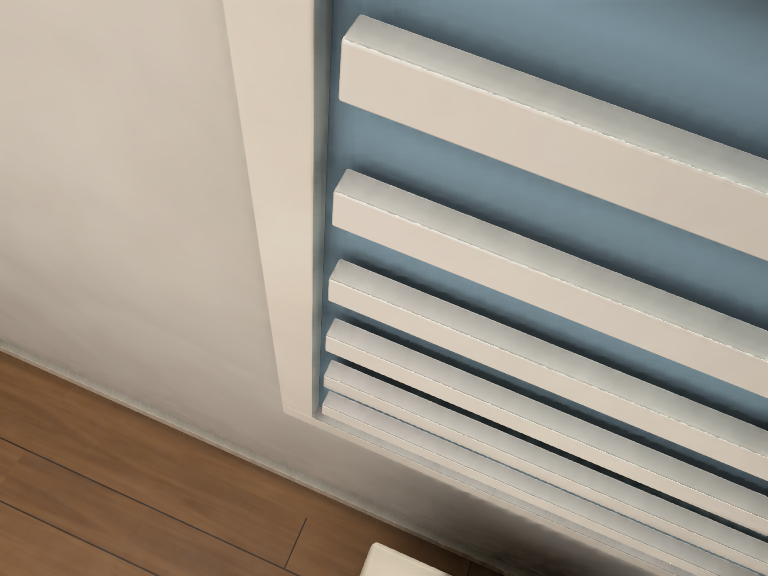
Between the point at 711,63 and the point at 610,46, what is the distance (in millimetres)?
41

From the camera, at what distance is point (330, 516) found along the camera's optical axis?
1.50 m

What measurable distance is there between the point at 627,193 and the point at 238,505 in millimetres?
1460

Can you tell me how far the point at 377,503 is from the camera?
1435 millimetres

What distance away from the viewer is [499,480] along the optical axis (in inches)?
27.20

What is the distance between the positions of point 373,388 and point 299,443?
65.9cm

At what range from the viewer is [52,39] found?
42.2 cm

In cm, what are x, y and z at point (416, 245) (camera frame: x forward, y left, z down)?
(35.4, -2.0, -2.7)

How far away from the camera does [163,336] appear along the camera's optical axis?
0.95 m

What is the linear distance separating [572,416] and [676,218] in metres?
0.30

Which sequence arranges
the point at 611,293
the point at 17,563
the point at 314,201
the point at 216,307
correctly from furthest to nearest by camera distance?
the point at 17,563, the point at 216,307, the point at 314,201, the point at 611,293

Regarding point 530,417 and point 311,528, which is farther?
point 311,528

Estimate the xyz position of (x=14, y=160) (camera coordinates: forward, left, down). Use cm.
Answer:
(61.4, 40.4, -13.9)

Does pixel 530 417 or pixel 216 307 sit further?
pixel 216 307

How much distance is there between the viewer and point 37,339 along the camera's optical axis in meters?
1.38

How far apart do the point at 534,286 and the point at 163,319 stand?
68.5cm

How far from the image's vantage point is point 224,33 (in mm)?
353

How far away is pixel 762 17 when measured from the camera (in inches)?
8.36

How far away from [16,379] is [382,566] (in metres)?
1.31

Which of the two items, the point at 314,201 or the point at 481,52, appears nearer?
the point at 481,52

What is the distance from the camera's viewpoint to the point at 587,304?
33.7 cm

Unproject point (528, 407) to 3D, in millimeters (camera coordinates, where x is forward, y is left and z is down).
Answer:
(515, -132, 109)

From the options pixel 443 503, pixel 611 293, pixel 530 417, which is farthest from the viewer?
pixel 443 503
